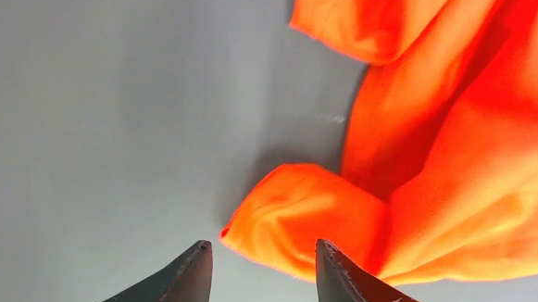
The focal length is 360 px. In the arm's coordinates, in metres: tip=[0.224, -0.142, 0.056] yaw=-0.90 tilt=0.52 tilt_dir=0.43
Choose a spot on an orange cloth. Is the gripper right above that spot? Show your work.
Orange cloth: at (442, 195)
Going straight down, the gripper lands at: (254, 218)
Gap right in the picture ≈ 0.071 m
Gap up in the picture ≈ 0.022 m
Picture right, in the arm's axes = (cos(yaw), sin(yaw)) = (cos(-0.90), sin(-0.90)) = (0.622, -0.783)
Picture up, in the arm's axes = (-sin(yaw), cos(yaw)) = (0.783, 0.622)
Move = gap right * picture right + gap up * picture up = 0.071 * (0.622, -0.783) + 0.022 * (0.783, 0.622) = (0.061, -0.042) m
Goal = tip + move = (0.224, -0.142) + (0.061, -0.042) = (0.285, -0.184) m
Distance to move = sqrt(0.061^2 + (-0.042)^2) = 0.074 m
Lined up (within 0.02 m)? 0.074 >= 0.02, so no
